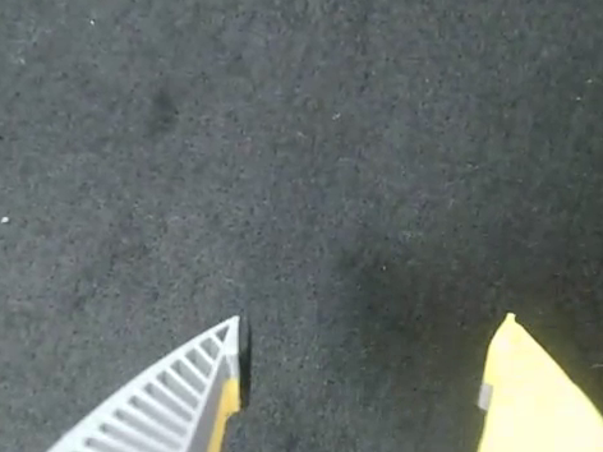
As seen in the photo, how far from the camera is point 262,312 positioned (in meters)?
0.174

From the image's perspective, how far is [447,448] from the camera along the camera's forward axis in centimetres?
17.7

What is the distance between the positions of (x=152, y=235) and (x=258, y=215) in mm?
33

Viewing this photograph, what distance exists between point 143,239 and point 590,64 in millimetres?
142

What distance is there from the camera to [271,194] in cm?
17.4

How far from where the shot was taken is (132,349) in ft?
0.569

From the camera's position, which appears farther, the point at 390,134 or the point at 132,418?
the point at 390,134

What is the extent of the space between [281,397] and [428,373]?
45mm

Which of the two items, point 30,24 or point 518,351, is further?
point 30,24

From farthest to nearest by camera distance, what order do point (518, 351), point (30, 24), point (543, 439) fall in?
point (30, 24) > point (518, 351) > point (543, 439)

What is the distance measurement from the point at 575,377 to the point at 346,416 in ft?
0.228

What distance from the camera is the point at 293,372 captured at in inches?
6.88

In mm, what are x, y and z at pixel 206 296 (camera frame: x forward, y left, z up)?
(174, 29, -21)

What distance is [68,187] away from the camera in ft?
0.565

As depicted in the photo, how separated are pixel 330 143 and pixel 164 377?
3.60 inches

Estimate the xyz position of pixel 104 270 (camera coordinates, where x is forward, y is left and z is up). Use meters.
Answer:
(0.173, 0.060, -0.013)

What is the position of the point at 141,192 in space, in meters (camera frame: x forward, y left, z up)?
(0.173, 0.048, 0.010)

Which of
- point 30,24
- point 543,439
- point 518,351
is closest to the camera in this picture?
point 543,439

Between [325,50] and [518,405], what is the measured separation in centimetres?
11.5

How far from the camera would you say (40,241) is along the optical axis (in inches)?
6.78

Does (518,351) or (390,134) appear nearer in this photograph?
(518,351)

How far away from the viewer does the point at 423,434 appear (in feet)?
0.579

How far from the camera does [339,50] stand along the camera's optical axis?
6.85 inches
